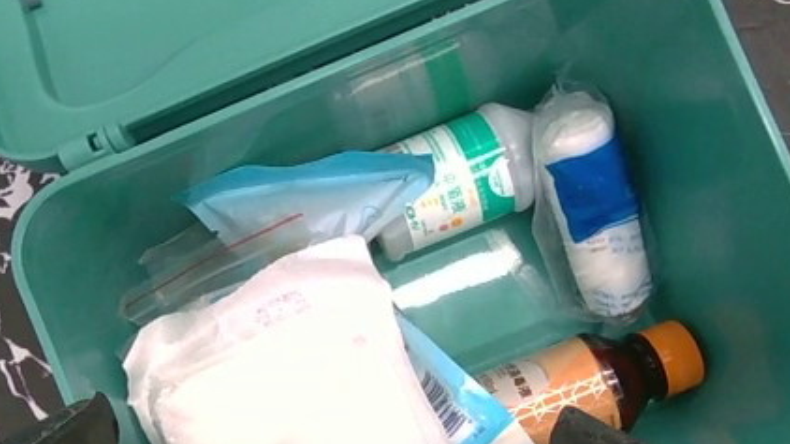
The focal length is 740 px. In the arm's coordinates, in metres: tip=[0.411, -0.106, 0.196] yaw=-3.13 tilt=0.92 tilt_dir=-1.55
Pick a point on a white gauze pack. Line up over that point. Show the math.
White gauze pack: pixel (294, 429)
Going straight down, the gripper lands at: (334, 397)
Gap right in the image ~ -0.012 m
Gap up in the image ~ -0.010 m
Image right, in the arm's axes = (cos(yaw), sin(yaw)) = (cos(-3.13), sin(-3.13)) = (-1.000, -0.012)
Image up, in the arm's axes = (-sin(yaw), cos(yaw)) = (0.012, -1.000)
Move = gap right * image right + gap up * image up = -0.012 * (-1.000, -0.012) + (-0.010) * (0.012, -1.000) = (0.012, 0.010) m
Goal = tip + move = (0.411, -0.106) + (0.012, 0.010) = (0.423, -0.096) m
Length of the move = sqrt(0.012**2 + 0.010**2) = 0.016 m
Lined up to begin with (within 0.02 m)? 0.016 < 0.02, so yes
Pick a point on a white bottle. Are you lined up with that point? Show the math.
White bottle: pixel (465, 178)
Going straight down, the gripper lands at: (334, 397)
Gap right in the image ~ 0.050 m
Gap up in the image ~ 0.082 m
Image right, in the arm's axes = (cos(yaw), sin(yaw)) = (cos(-3.13), sin(-3.13)) = (-1.000, -0.012)
Image up, in the arm's axes = (-sin(yaw), cos(yaw)) = (0.012, -1.000)
Move = gap right * image right + gap up * image up = 0.050 * (-1.000, -0.012) + 0.082 * (0.012, -1.000) = (-0.049, -0.083) m
Goal = tip + move = (0.411, -0.106) + (-0.049, -0.083) = (0.362, -0.189) m
Length of the move = sqrt((-0.049)**2 + (-0.083)**2) = 0.096 m
Lined up (within 0.02 m)? 0.096 >= 0.02, so no
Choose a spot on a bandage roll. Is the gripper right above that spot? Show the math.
Bandage roll: pixel (592, 207)
Going straight down, the gripper lands at: (334, 397)
Gap right in the image ~ 0.096 m
Gap up in the image ~ 0.070 m
Image right, in the arm's axes = (cos(yaw), sin(yaw)) = (cos(-3.13), sin(-3.13)) = (-1.000, -0.012)
Image up, in the arm's axes = (-sin(yaw), cos(yaw)) = (0.012, -1.000)
Move = gap right * image right + gap up * image up = 0.096 * (-1.000, -0.012) + 0.070 * (0.012, -1.000) = (-0.095, -0.071) m
Goal = tip + move = (0.411, -0.106) + (-0.095, -0.071) = (0.316, -0.177) m
Length of the move = sqrt((-0.095)**2 + (-0.071)**2) = 0.119 m
Lined up (within 0.02 m)? 0.119 >= 0.02, so no
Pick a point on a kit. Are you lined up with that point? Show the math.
Kit: pixel (60, 281)
Going straight down, the gripper lands at: (334, 397)
Gap right in the image ~ -0.083 m
Gap up in the image ~ 0.035 m
Image right, in the arm's axes = (cos(yaw), sin(yaw)) = (cos(-3.13), sin(-3.13)) = (-1.000, -0.012)
Image up, in the arm's axes = (-sin(yaw), cos(yaw)) = (0.012, -1.000)
Move = gap right * image right + gap up * image up = -0.083 * (-1.000, -0.012) + 0.035 * (0.012, -1.000) = (0.083, -0.034) m
Goal = tip + move = (0.411, -0.106) + (0.083, -0.034) = (0.494, -0.140) m
Length of the move = sqrt(0.083**2 + (-0.034)**2) = 0.090 m
Lined up (within 0.02 m)? 0.090 >= 0.02, so no
